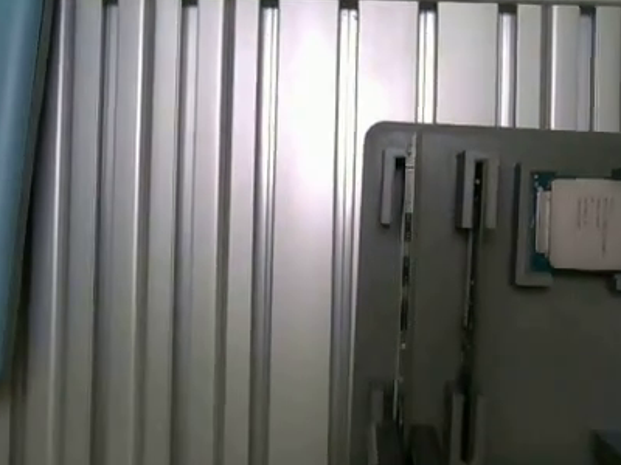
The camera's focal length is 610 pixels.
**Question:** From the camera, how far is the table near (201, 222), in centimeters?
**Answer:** Roughly 30.9cm

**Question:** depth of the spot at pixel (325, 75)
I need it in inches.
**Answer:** Roughly 12.0in

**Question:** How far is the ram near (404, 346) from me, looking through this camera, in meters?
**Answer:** Roughly 0.292m

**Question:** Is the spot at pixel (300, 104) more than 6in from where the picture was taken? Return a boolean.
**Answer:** True

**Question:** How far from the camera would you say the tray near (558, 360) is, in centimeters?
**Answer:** Roughly 28.7cm

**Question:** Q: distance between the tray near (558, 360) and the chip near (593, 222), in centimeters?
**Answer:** Roughly 6.9cm

